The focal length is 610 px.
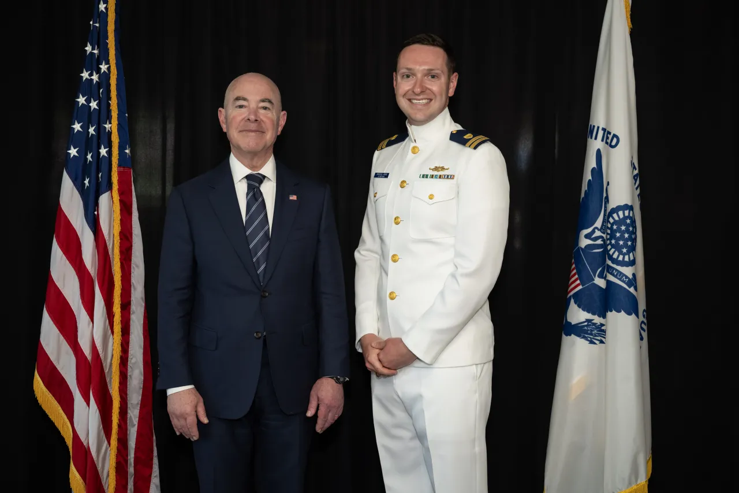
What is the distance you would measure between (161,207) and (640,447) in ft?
7.35

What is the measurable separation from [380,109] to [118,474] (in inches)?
74.1

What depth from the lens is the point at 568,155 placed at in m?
2.72

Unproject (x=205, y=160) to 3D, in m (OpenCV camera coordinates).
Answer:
(-0.75, -0.39, 2.76)

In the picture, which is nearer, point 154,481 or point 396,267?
point 396,267

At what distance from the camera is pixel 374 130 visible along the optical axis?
2.78m

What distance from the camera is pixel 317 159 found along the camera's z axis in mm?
2779

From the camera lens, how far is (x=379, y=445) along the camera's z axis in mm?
2102

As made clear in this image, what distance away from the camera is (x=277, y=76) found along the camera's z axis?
2.76 metres

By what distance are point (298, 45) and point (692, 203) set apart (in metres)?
1.90

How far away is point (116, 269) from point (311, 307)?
2.80 ft

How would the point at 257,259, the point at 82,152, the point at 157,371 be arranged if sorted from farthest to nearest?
the point at 157,371 > the point at 82,152 > the point at 257,259

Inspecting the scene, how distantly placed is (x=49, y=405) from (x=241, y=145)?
1286mm

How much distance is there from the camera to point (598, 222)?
2.37 meters

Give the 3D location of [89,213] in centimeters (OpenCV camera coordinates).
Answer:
(-110, -13, 238)

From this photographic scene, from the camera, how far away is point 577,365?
2.37 meters

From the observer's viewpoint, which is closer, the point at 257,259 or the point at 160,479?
the point at 257,259

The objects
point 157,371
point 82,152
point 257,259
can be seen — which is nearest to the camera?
point 257,259

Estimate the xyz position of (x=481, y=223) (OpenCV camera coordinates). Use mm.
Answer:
(351, -70, 1891)

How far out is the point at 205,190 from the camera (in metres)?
2.04

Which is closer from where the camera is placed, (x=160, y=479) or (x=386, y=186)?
(x=386, y=186)

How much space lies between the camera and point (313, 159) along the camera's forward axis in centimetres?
278

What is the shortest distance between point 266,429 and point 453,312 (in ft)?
2.42
